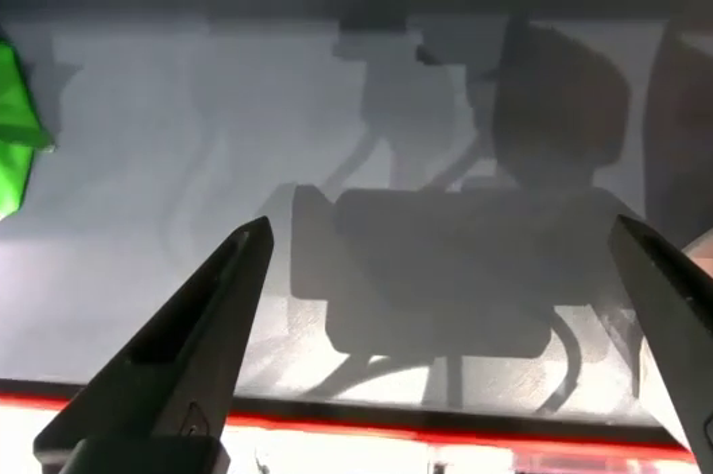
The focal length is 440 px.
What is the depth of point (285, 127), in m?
0.15
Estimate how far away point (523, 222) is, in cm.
15.3
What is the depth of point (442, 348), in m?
0.16
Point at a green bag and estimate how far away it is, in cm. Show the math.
Pixel: (14, 135)
Edges: (16, 55), (16, 210)
Span in pixels = 210 - 55 = 155 px
Actual span ~ 5.6 cm
Depth = focal length * actual span / span in pixels = 440 * 5.6 / 155 = 15.9 cm
